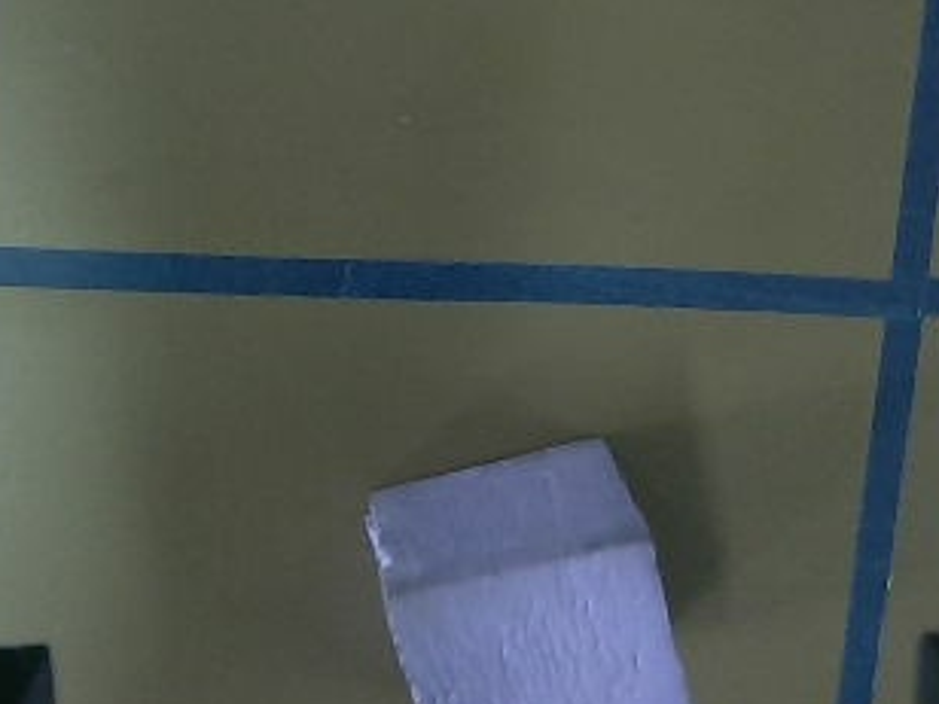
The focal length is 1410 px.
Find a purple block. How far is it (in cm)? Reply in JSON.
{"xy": [516, 565], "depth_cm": 29.9}
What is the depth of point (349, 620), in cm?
35.5
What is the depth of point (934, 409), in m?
0.354
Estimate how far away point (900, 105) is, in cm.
34.0
